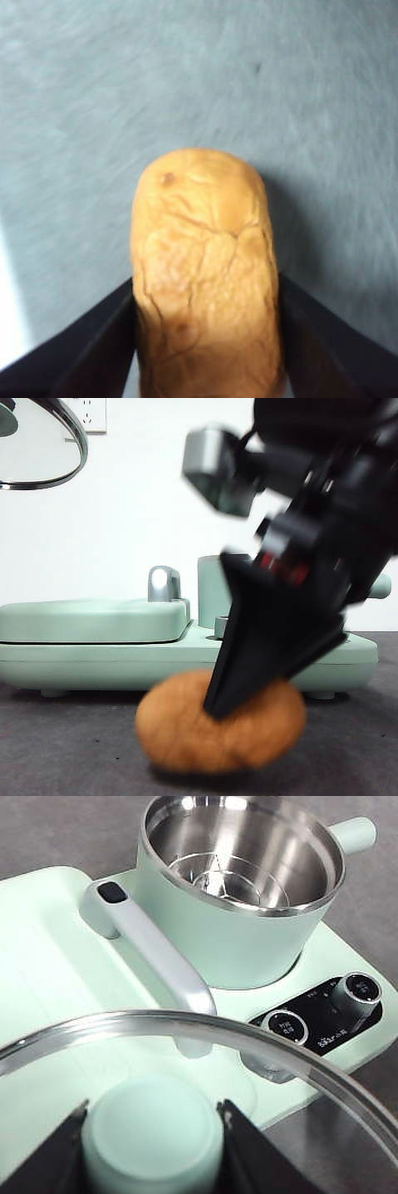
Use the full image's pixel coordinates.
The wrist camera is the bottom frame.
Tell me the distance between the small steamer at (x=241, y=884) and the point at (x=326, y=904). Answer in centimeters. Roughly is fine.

It's about 10 centimeters.

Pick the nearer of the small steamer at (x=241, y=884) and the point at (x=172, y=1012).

The point at (x=172, y=1012) is in front.

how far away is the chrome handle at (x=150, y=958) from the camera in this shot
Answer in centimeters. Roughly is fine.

Its depth is about 32 centimeters.

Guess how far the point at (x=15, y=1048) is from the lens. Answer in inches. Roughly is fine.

Close to 7 inches.

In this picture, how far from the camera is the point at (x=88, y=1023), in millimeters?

176 millimeters, roughly.

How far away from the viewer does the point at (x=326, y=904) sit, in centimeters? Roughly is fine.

Looks like 38 centimeters.

